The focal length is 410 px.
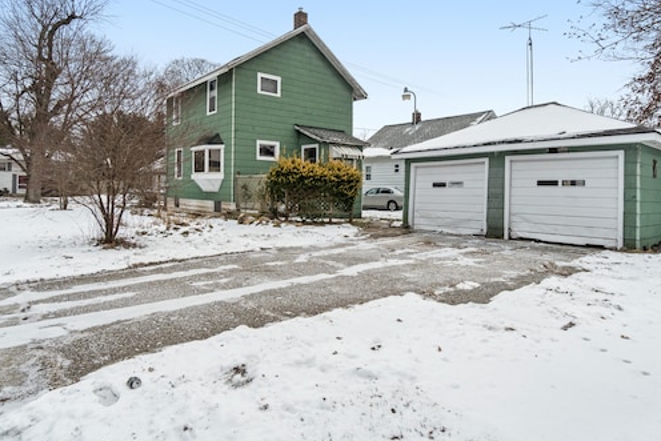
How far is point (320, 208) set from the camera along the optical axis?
1303 centimetres

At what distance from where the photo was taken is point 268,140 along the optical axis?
16226mm

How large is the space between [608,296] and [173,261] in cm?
650

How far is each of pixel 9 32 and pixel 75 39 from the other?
9.65ft

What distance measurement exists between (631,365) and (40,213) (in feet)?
58.9

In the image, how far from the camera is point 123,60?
17.9 m

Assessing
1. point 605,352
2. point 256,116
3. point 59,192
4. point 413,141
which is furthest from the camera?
point 413,141

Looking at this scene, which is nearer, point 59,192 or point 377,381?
point 377,381

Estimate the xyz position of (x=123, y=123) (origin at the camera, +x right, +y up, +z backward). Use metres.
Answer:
(-4.14, 1.95, -8.02)

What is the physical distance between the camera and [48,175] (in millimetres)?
8058

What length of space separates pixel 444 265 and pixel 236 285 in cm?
356

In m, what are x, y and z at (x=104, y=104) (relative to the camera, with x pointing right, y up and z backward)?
(-4.78, 2.46, -8.48)

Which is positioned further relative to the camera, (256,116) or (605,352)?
(256,116)

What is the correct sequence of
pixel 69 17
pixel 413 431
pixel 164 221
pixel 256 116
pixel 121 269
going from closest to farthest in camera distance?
pixel 413 431
pixel 121 269
pixel 164 221
pixel 256 116
pixel 69 17

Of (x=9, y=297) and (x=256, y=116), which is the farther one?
(x=256, y=116)

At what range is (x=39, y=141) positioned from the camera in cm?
1018

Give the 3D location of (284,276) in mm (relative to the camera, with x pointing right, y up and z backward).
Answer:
(-686, -822, -6150)

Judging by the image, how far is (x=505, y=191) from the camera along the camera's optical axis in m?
10.6

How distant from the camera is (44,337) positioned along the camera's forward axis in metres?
3.66

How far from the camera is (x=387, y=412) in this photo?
2.52 metres

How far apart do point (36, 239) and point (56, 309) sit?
598 centimetres

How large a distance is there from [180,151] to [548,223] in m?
13.9

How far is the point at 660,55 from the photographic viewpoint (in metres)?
4.71
